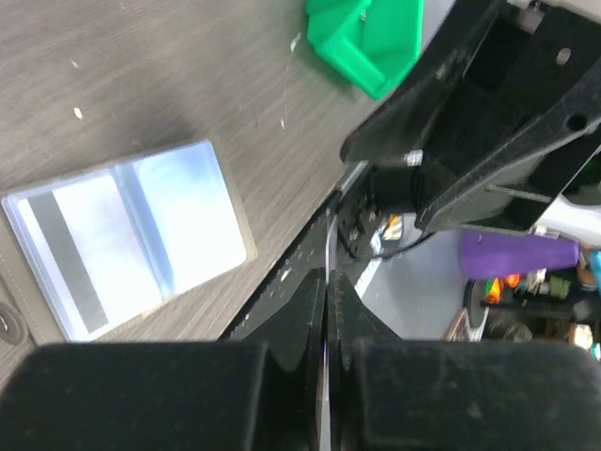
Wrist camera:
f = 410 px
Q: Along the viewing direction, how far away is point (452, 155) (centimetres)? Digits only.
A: 23
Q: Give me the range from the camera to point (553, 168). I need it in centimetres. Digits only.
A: 19
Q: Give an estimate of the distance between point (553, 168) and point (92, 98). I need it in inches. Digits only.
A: 11
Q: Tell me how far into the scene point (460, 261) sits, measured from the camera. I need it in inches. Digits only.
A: 31
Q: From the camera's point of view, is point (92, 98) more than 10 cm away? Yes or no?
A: yes
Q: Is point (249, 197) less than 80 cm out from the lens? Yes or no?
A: yes
